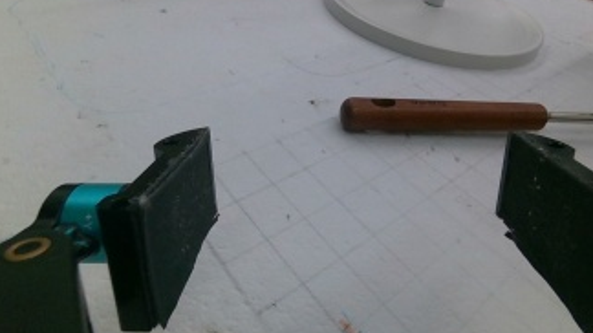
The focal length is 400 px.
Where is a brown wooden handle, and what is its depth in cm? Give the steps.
Location: (368, 114)
Edges: (444, 101), (444, 130)
Apparent span = 130 - 101 = 29 px
True span: about 1.7 cm
Distance = focal length * true span / apparent span = 400 * 1.7 / 29 = 23.4 cm
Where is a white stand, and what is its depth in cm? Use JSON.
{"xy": [456, 28], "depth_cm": 34.3}
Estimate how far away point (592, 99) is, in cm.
30.4
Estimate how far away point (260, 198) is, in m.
0.179
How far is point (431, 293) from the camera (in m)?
0.155
